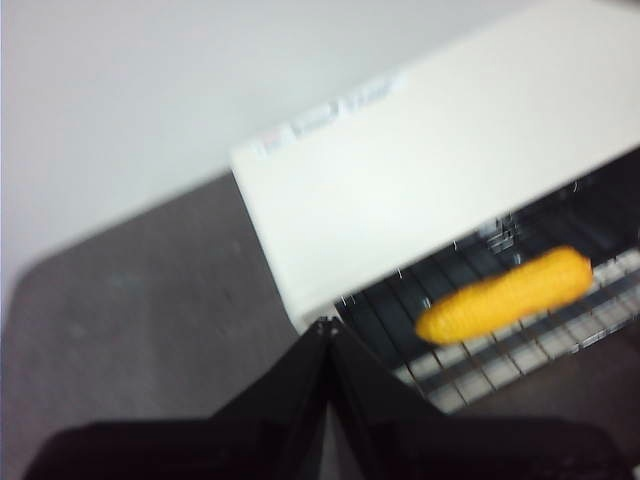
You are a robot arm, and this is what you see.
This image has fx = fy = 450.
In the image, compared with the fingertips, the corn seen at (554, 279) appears higher.
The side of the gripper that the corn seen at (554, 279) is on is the right.
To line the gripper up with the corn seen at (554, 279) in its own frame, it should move 17.5 cm right and 8.1 cm down.
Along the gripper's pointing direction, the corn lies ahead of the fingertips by 21.6 cm.
